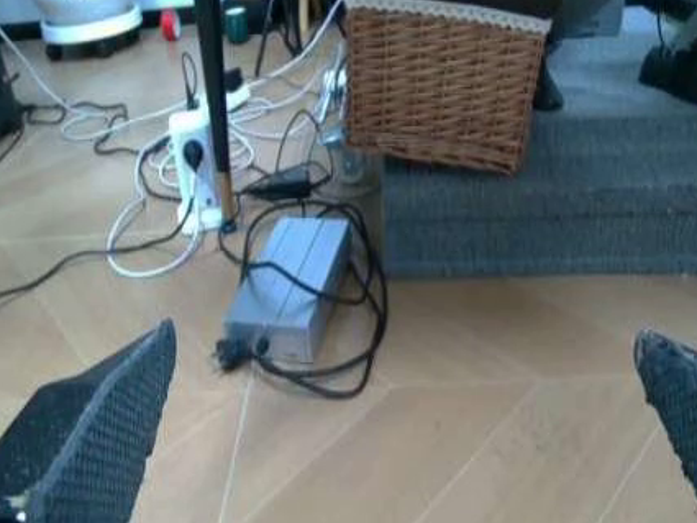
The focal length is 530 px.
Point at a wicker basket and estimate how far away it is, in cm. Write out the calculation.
Location: (441, 74)
Opposite edges: (349, 69), (532, 96)
Apparent size = √((532 − 349)² + (96 − 69)²) = 185 px
True size ≈ 28.6 cm
Depth = focal length × true size ÷ apparent size = 530 × 28.6 ÷ 185 = 81.9 cm
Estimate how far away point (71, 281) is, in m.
0.979
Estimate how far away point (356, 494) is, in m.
0.615
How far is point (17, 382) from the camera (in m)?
0.789
